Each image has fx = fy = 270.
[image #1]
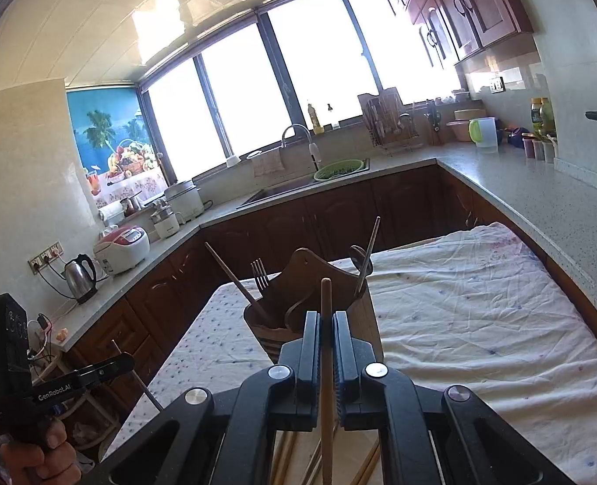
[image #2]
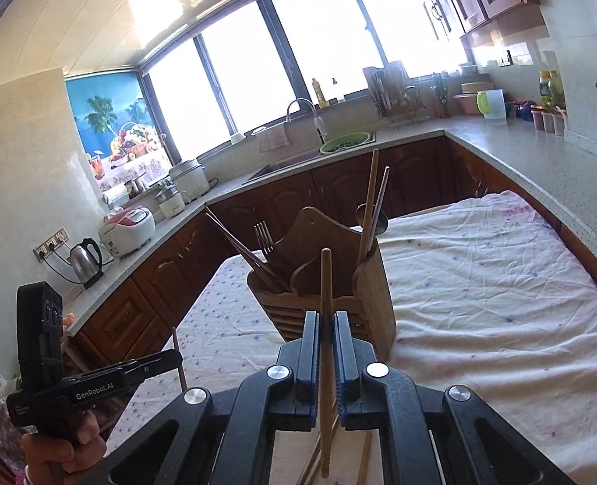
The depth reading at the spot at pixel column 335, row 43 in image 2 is 1.57 m.
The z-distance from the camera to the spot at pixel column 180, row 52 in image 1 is 1.81 m.
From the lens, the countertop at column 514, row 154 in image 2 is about 0.53 m away.
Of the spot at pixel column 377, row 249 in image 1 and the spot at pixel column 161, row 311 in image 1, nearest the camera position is the spot at pixel column 161, row 311 in image 1.
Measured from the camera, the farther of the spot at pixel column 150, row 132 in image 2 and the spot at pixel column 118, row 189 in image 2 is the spot at pixel column 150, row 132 in image 2.
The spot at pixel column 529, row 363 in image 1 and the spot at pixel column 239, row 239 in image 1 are 1.55 m apart.
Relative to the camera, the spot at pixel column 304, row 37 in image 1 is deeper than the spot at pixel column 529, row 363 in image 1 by 1.43 m.
